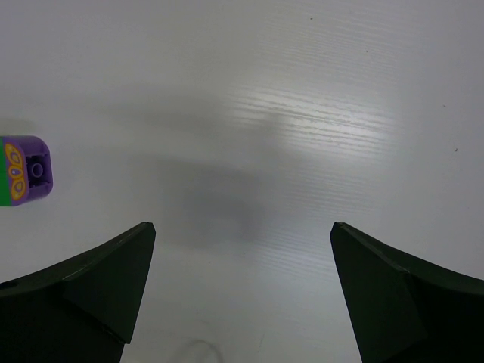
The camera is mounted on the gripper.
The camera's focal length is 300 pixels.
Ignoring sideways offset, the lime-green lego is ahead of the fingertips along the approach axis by 85 millimeters.
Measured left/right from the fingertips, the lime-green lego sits 215 millimeters left.
